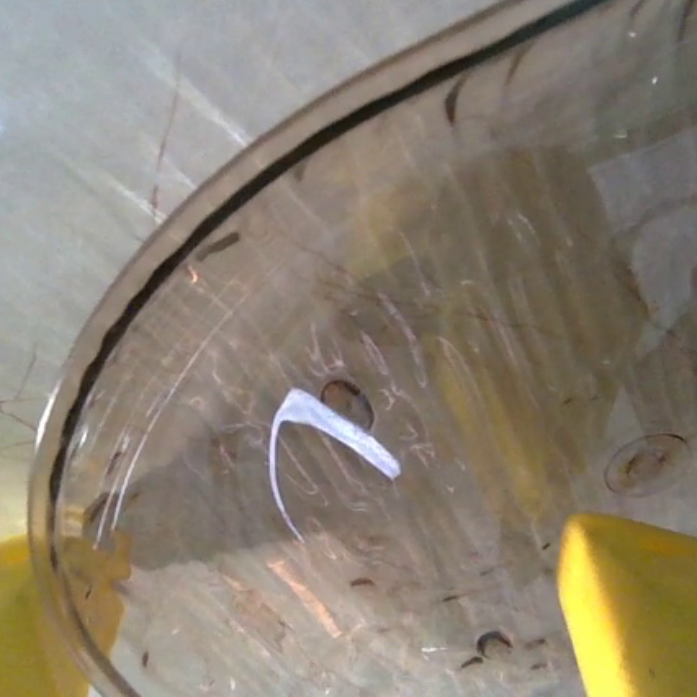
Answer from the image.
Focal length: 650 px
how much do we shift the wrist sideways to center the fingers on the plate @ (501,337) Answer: right by 2.0 cm
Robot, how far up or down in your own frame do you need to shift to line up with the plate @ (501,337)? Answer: up by 3.5 cm
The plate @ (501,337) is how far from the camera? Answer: 7.7 cm
